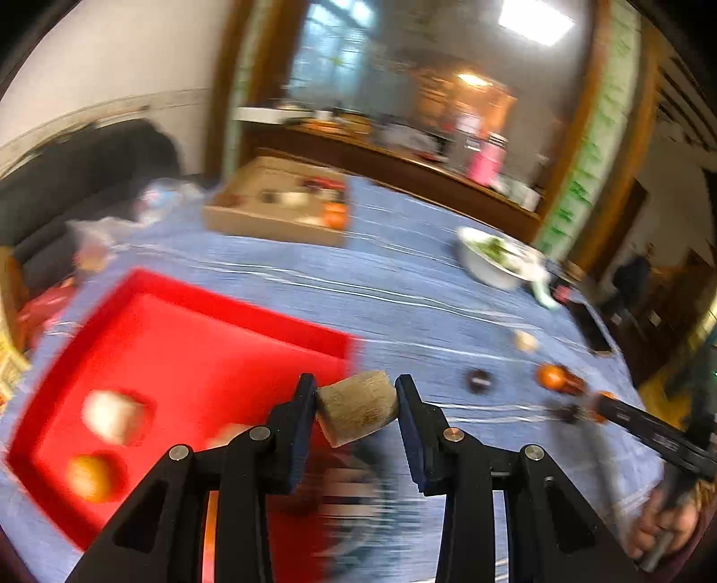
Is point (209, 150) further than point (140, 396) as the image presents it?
Yes

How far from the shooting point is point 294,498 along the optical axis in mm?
145

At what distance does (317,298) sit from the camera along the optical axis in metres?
0.296

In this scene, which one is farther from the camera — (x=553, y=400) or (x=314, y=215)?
(x=314, y=215)

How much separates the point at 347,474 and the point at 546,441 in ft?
0.714

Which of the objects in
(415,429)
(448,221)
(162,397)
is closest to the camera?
(415,429)

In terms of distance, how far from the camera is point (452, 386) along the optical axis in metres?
0.250

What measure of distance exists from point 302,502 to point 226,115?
58.12 inches

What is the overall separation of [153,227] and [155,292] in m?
0.149

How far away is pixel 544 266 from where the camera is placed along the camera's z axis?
0.515 meters

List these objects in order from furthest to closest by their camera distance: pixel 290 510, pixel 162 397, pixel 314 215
pixel 314 215, pixel 162 397, pixel 290 510

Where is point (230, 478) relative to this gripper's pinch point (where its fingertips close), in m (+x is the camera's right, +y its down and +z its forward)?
(-0.032, 0.009, -0.075)

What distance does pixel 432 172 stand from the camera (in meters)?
0.762

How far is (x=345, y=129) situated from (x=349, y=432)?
39.77 inches

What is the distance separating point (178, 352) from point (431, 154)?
1.042 m

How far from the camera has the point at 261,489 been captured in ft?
0.193

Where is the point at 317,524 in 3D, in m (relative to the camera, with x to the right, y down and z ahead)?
(-0.023, 0.137, 0.135)

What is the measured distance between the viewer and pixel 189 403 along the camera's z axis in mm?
169

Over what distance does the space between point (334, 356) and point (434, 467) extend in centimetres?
17.5

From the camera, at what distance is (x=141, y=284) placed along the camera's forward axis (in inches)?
8.40

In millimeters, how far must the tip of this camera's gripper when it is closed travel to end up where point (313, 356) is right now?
110

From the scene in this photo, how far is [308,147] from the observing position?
84.0 centimetres

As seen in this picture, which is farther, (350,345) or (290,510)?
(350,345)

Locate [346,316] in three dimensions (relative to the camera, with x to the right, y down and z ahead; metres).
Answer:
(-0.008, 0.008, 0.286)

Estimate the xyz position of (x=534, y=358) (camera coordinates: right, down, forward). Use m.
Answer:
(0.247, 0.068, 0.315)

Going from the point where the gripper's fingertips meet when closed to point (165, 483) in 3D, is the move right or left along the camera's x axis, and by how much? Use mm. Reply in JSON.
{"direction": "left", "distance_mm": 51}

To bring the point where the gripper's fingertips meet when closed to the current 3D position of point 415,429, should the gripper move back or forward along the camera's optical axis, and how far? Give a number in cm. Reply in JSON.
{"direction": "back", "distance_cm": 4.8}
